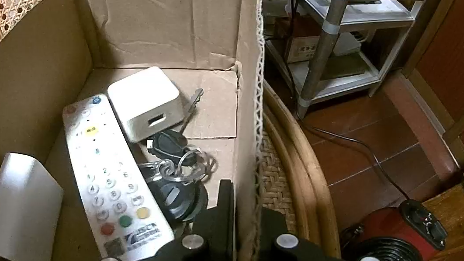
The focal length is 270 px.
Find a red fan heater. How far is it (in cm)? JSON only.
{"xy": [392, 240], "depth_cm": 41.5}
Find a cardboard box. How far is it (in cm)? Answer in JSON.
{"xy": [169, 13], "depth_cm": 20.3}
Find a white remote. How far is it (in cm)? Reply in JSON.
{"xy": [114, 175], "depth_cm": 15.9}
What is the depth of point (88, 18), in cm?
20.4
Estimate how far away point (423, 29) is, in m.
0.74
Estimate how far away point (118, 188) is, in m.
0.15
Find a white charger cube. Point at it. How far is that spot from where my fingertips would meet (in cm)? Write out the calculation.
Where the fingertips would meet: at (239, 193), depth ≈ 12.9 cm
White charger cube: at (145, 102), depth ≈ 18.5 cm
Forward = object depth − fingertip depth = 18.5 − 12.9 = 5.6 cm
Right of the fingertips ≈ -6.7 cm
Down from the fingertips ≈ -4.8 cm
Total distance = √(forward² + right² + down²) = √(5.6² + (-6.7)² + (-4.8)²) = 10.0 cm
